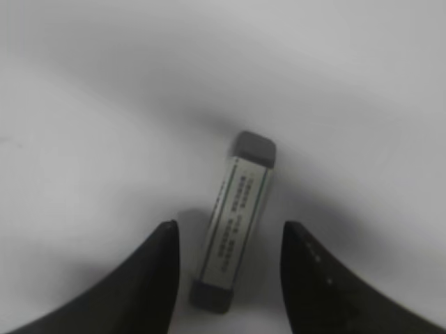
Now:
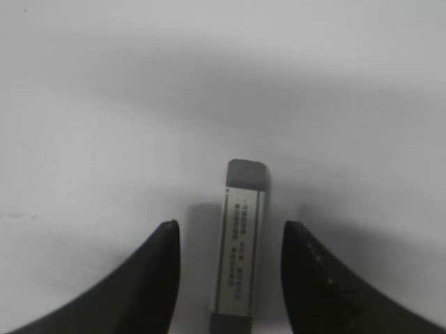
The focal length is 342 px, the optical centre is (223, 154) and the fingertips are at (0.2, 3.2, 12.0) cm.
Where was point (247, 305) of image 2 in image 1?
[232, 278]
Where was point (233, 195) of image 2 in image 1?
[241, 167]
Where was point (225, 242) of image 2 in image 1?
[223, 214]
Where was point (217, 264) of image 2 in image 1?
[210, 232]
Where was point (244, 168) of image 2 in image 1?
[255, 142]
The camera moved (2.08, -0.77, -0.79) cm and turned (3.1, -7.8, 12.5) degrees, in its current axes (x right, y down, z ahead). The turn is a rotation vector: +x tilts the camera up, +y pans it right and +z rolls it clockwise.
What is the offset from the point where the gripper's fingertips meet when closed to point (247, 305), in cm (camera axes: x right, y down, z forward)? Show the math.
Same point in image 1: (232, 278)
Lens distortion: small
With the camera's turn undone = (232, 278) rotated by (-3.1, 7.8, -12.5) degrees = (309, 291)
Shift in x = 309 - 247 = 62 px
Pixels from centre = 309 - 223 = 86 px
Depth = (focal length × move right - pixels from centre × move ahead) / shift = (342 × 2.08 - 86 × (-0.79)) / 62 = (711.36 - (-67.94)) / 62 = 779.3 / 62 = 12.6 cm
Right of the camera = (x - centre x) × depth / focal length = (247 - 223) × 12.6 / 342 = 0.9 cm
Down from the camera = (y - centre y) × depth / focal length = (305 - 154) × 12.6 / 342 = 5.6 cm
From the fingertips = (right, down, depth) - fingertips = (0.9, 5.6, 12.6) - (0.2, 3.2, 12.0) = (0.7, 2.4, 0.6) cm
Between the fingers? no
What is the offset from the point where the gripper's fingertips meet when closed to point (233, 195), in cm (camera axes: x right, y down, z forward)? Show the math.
Same point in image 1: (241, 167)
Lens distortion: small
With the camera's turn undone = (241, 167) rotated by (-3.1, 7.8, -12.5) degrees = (293, 176)
Shift in x = 293 - 233 = 60 px
Pixels from centre = 293 - 223 = 70 px
Depth = (focal length × move right - pixels from centre × move ahead) / shift = (342 × 2.08 - 70 × (-0.79)) / 60 = (711.36 - (-55.3)) / 60 = 766.66 / 60 = 12.8 cm
Right of the camera = (x - centre x) × depth / focal length = (233 - 223) × 12.8 / 342 = 0.4 cm
Down from the camera = (y - centre y) × depth / focal length = (195 - 154) × 12.8 / 342 = 1.5 cm
From the fingertips = (right, down, depth) - fingertips = (0.4, 1.5, 12.8) - (0.2, 3.2, 12.0) = (0.2, -1.7, 0.8) cm
Between the fingers? maybe
